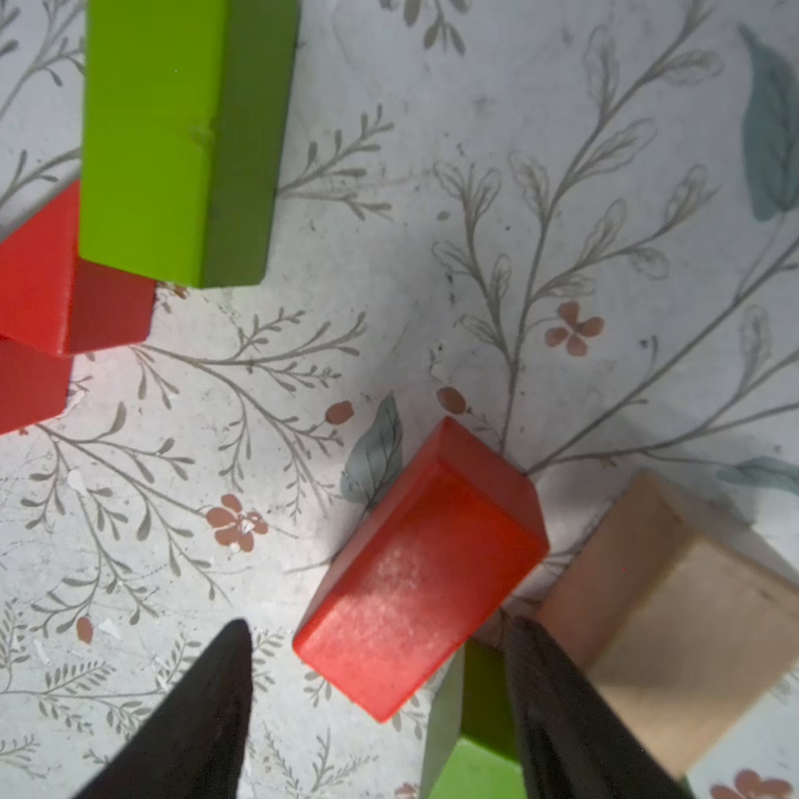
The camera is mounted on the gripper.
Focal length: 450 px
Give the end-effector-frame move to the lime-green long wooden brick at pixel [188, 62], all three parts. Report lengths in inches.
The lime-green long wooden brick at pixel [188, 62] is 1.5 inches left, 4.0 inches up and 1.5 inches forward.
Is the gripper lined up with the red block at pixel [54, 301] to within 2 inches? Return a boolean.
false
Approach-axis distance from fingertips to the red block at pixel [54, 301], please. Report lengths in inches.
Roughly 1.5 inches ahead of the tips.
